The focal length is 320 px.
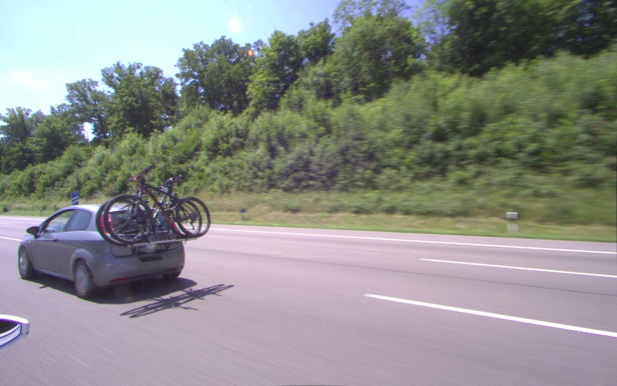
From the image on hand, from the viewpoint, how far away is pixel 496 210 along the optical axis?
16274 mm

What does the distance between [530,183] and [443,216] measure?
190 inches

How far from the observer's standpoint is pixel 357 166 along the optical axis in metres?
22.9

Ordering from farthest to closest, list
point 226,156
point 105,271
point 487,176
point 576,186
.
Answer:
point 226,156 → point 487,176 → point 576,186 → point 105,271

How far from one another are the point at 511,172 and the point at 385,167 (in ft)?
25.2

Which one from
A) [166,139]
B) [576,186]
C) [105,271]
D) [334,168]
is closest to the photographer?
[105,271]

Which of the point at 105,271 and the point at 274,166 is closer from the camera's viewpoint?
the point at 105,271

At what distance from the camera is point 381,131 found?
77.1 ft

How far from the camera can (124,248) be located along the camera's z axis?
436 centimetres

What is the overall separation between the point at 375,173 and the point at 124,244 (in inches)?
775

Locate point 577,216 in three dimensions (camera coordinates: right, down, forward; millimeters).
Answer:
(12331, 761, 14478)

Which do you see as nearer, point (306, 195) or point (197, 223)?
point (197, 223)

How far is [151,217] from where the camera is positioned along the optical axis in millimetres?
3910

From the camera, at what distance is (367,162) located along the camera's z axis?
22660mm

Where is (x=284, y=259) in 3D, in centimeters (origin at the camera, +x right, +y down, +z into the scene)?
(-66, 155, 845)

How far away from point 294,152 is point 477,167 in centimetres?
1372

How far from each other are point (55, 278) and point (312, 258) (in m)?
5.49

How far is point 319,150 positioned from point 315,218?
6.32m

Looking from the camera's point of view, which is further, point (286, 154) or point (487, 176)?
point (286, 154)

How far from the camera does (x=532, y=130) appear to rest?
18.4 m

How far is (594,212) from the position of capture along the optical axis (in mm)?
14318

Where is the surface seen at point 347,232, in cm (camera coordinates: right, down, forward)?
(192, 162, 1589)

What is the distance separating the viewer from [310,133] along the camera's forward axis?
30832 mm
